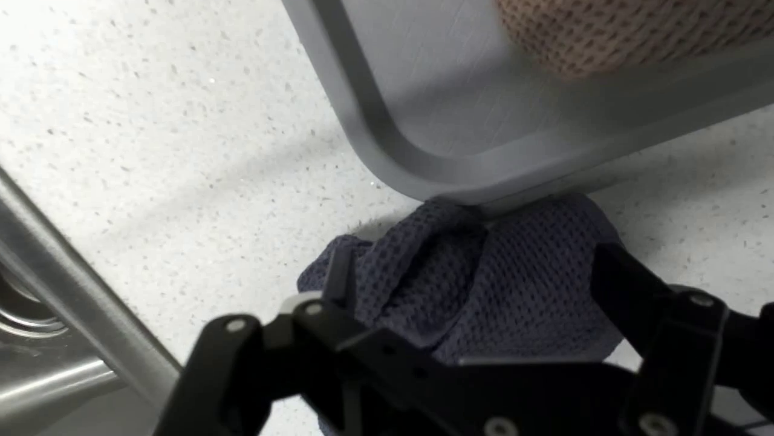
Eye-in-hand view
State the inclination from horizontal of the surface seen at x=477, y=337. Approx. 22 deg.
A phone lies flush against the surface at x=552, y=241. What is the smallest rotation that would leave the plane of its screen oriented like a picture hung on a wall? Approx. 41 deg.
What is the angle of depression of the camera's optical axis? Approx. 61 deg.
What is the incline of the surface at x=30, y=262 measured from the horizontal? Approx. 1 deg.
